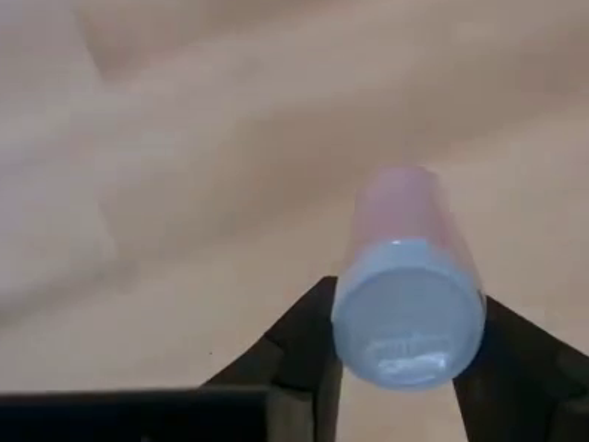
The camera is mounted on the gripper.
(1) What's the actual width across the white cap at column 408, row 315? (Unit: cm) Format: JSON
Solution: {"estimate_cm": 3}
